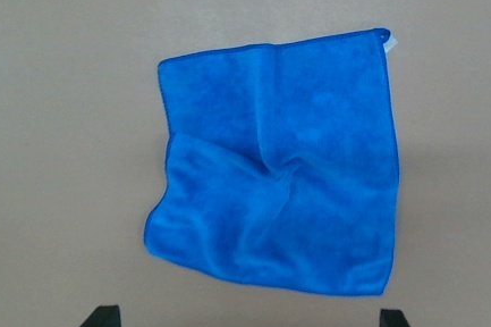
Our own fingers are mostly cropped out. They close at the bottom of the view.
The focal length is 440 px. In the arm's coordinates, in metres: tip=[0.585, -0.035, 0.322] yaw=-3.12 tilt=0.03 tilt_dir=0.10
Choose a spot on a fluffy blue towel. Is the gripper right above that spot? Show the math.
Fluffy blue towel: pixel (281, 165)
Spot straight below the gripper: (277, 181)
Error right in the image: about 0.005 m
Error up in the image: about 0.017 m
Image right, in the arm's axes = (cos(yaw), sin(yaw)) = (cos(-3.12), sin(-3.12)) = (-1.000, -0.022)
Image up, in the arm's axes = (-sin(yaw), cos(yaw)) = (0.022, -1.000)
Move = error right * image right + error up * image up = 0.005 * (-1.000, -0.022) + 0.017 * (0.022, -1.000) = (-0.005, -0.017) m
New position = tip + move = (0.585, -0.035) + (-0.005, -0.017) = (0.580, -0.052) m
Length of the move = sqrt((-0.005)^2 + (-0.017)^2) = 0.018 m
Lined up (within 0.02 m)? 0.018 < 0.02, so yes
